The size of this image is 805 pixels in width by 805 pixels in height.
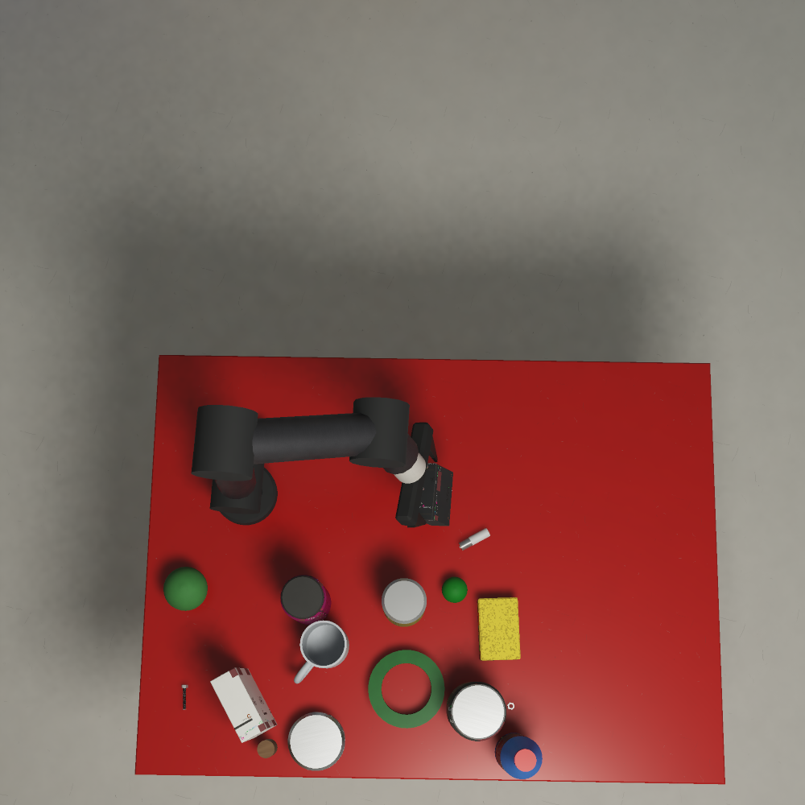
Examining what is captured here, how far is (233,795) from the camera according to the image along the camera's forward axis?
8.689ft

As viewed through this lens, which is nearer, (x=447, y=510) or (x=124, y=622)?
(x=447, y=510)

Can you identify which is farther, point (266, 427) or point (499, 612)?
point (499, 612)

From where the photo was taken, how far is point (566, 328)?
2859 millimetres

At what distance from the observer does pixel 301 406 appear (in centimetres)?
204.7

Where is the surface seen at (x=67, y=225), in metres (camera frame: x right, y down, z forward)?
(-0.764, -0.402, 2.911)

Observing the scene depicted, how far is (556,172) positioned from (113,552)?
4.297 feet

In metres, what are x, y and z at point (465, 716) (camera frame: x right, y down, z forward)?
(0.090, 0.447, 1.823)

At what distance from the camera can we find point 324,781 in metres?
2.65

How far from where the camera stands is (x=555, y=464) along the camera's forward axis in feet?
6.65

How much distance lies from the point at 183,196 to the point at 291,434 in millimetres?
1478

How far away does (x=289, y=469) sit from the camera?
2.02m

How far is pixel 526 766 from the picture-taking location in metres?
1.75

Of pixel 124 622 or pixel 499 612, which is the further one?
pixel 124 622

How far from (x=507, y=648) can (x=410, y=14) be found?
1.69 meters

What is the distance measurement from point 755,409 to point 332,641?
4.202 feet

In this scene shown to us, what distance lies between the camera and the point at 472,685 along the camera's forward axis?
1833 millimetres

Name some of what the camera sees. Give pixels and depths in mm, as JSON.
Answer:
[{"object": "ball", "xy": [185, 588], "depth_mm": 1920}, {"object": "jar", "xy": [305, 599], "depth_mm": 1831}]
